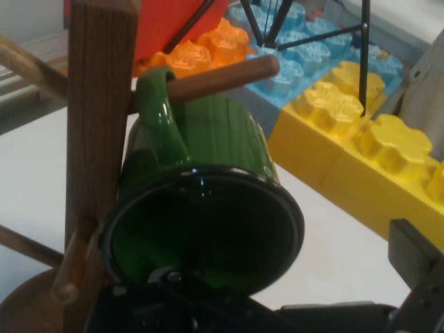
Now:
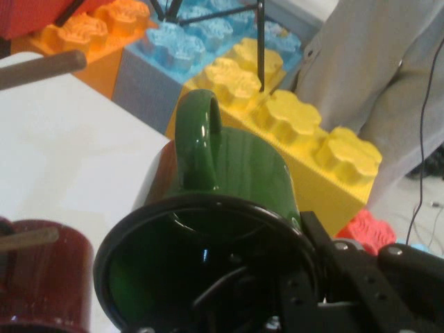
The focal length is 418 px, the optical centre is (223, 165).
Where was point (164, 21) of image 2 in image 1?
[263, 46]
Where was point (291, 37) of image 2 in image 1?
[391, 59]
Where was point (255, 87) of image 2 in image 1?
[357, 111]
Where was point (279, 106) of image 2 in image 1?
[384, 131]
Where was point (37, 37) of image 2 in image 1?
[147, 65]
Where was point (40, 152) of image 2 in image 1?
hidden
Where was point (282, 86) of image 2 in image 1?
[382, 110]
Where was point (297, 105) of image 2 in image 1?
[404, 131]
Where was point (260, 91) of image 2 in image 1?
[361, 116]
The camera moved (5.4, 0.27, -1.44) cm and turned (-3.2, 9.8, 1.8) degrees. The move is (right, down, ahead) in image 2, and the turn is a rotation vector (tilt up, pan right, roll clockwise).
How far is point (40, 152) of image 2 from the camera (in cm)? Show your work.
In image 1: hidden, so can't triangulate
Estimated depth ≈ 52.0 cm
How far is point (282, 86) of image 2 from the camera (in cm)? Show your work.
In image 1: (382, 110)
Lens distortion: small
Corrected for the turn = (382, 110) rotated by (3.2, -9.8, -1.8) degrees = (303, 86)
Shift in x = 303 − 282 = 21 px
Pixels from centre = 303 − 223 = 80 px
Depth = (focal length × move right − pixels from centre × move ahead) / shift = (418 × 5.4 − 80 × (-1.44)) / 21 = (2257.2 − (-115.2)) / 21 = 2372.4 / 21 = 113.0 cm
